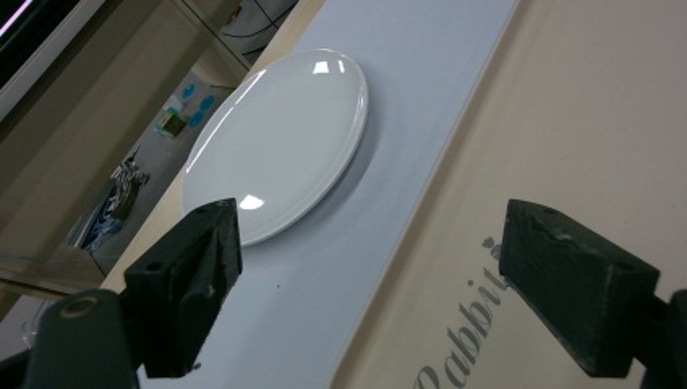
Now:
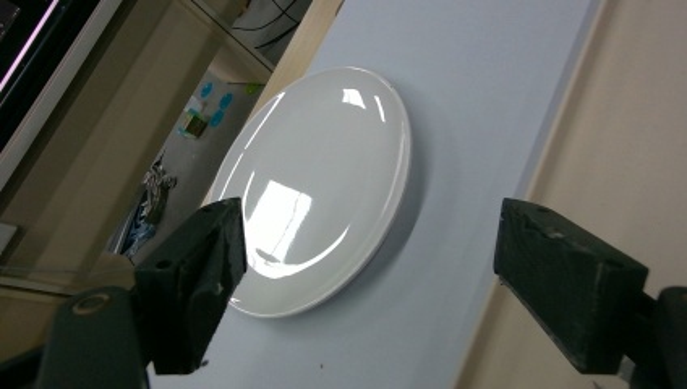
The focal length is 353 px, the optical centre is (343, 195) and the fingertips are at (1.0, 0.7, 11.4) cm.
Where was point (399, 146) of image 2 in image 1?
[356, 106]
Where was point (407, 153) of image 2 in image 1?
[363, 111]
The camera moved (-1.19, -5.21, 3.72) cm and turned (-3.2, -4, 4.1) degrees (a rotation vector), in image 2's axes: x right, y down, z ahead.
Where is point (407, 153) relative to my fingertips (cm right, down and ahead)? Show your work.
Same point in image 1: (363, 111)
Lens distortion: small
Without the rotation = (363, 111) rotated by (3.2, 4, -4.1) degrees = (381, 87)
Disparity in y = 87 - 153 = -66 px
Pixels from centre = 87 - 195 = -108 px
Depth = (focal length * move down - pixels from centre * move ahead) / disparity = (353 * (-5.21) - (-108) * 3.72) / (-66) = (-1839.13 - (-401.76)) / (-66) = -1437.37 / (-66) = 21.8 cm
Right of the camera = (x - centre x) * depth / focal length = (407 - 343) * 21.8 / 353 = 4.0 cm
Down from the camera = (y - centre y) * depth / focal length = (153 - 195) * 21.8 / 353 = -2.6 cm
Offset = (right, down, depth) - fingertips = (4.0, -2.6, 21.8) - (1.0, 0.7, 11.4) = (3.0, -3.3, 10.4) cm
Is that point where the fingertips would close? no
